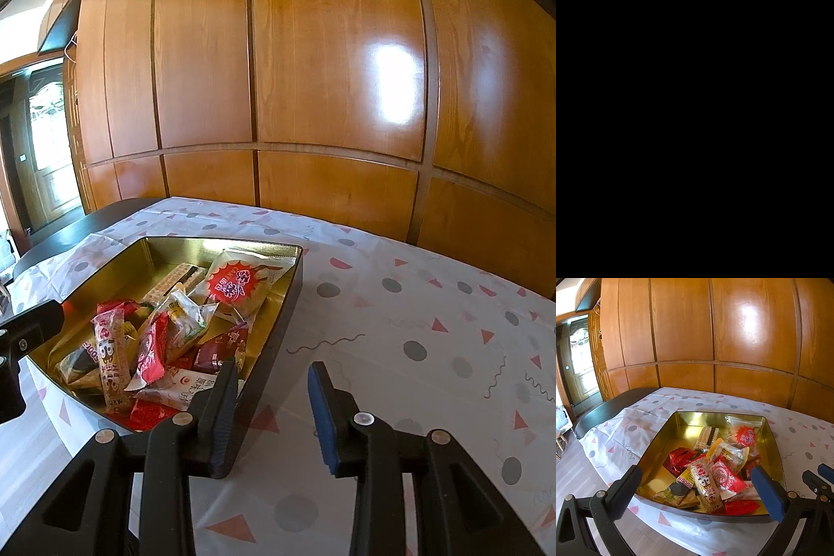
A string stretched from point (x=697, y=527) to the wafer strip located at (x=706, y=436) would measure 22.1 cm.
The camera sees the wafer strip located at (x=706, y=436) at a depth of 33.6 cm.
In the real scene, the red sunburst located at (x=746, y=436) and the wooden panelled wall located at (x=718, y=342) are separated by 46.8 cm, point to point.
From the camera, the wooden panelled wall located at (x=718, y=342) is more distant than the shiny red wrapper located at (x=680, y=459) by 27.2 cm.
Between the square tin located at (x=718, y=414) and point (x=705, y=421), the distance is 5.0 cm.
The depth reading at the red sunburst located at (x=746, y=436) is 28.5 cm.
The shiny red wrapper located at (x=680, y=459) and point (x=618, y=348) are 108.3 cm apart.
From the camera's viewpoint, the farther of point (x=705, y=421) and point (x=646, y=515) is point (x=705, y=421).
